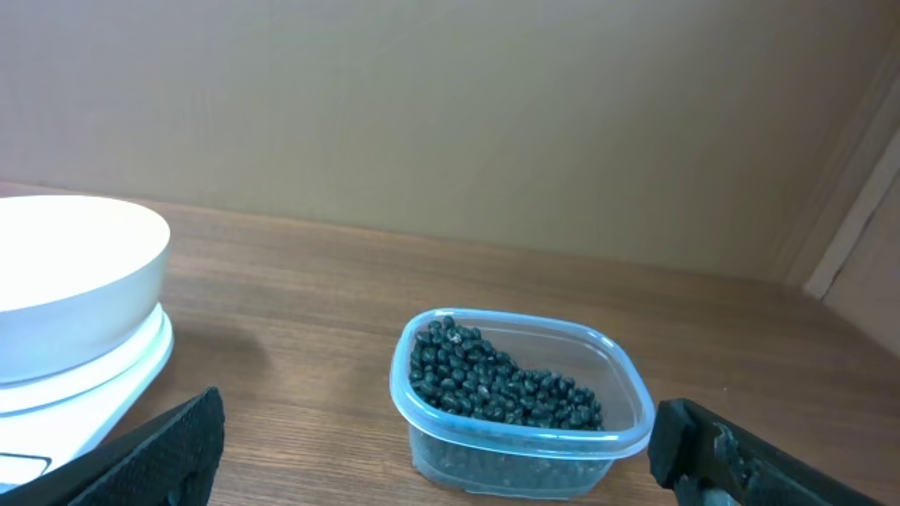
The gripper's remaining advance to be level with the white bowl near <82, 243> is 253mm.
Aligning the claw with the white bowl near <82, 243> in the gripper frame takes 289mm left and 71mm down.
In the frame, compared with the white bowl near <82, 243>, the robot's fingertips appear lower.
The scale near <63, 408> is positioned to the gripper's left.
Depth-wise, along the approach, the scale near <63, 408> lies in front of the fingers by 136mm.
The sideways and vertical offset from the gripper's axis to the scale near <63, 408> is 231mm left and 128mm down.
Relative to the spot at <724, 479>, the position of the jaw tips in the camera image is higher.
